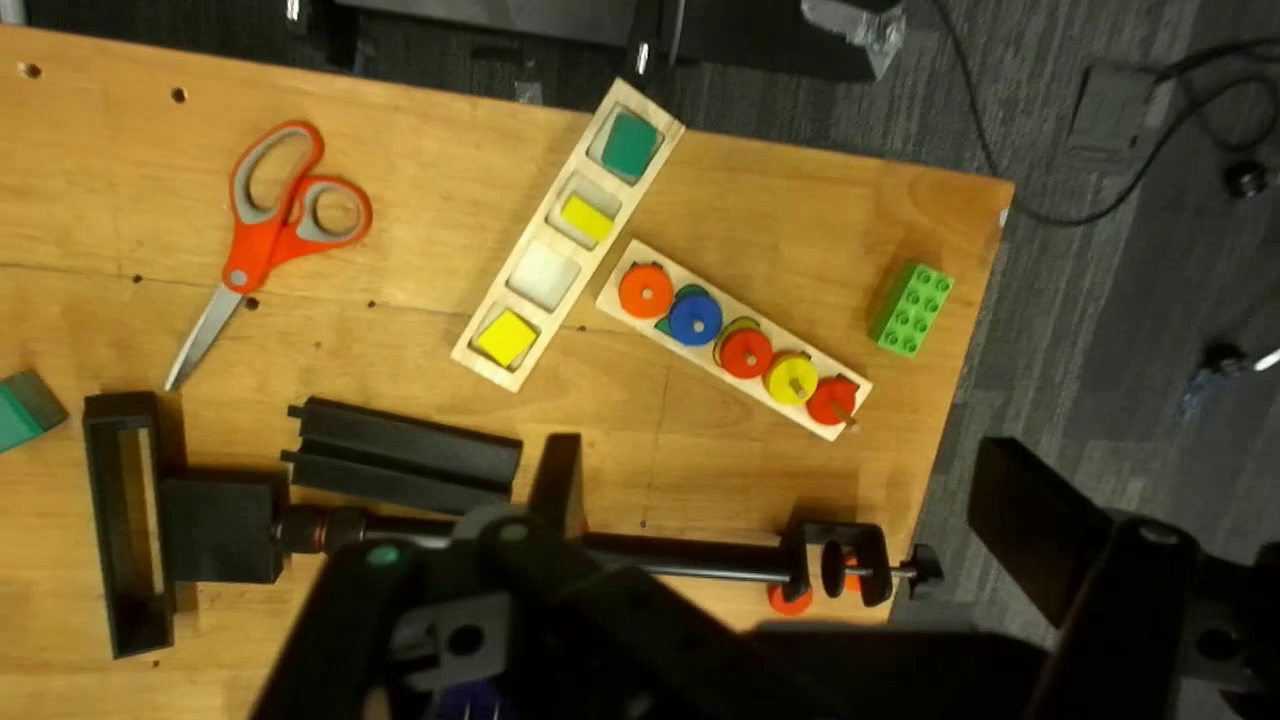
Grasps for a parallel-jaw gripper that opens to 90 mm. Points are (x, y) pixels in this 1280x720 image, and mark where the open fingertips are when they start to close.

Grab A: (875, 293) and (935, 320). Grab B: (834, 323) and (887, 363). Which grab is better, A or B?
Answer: A

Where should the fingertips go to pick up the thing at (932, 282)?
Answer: [[878, 350], [919, 253]]

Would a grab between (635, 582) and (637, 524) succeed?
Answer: No

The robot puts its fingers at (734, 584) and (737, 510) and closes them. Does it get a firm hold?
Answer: Yes

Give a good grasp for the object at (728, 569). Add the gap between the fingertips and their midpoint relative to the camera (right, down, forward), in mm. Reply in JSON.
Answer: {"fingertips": [[738, 585], [765, 513]], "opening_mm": 67, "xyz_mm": [87, 148, 585]}

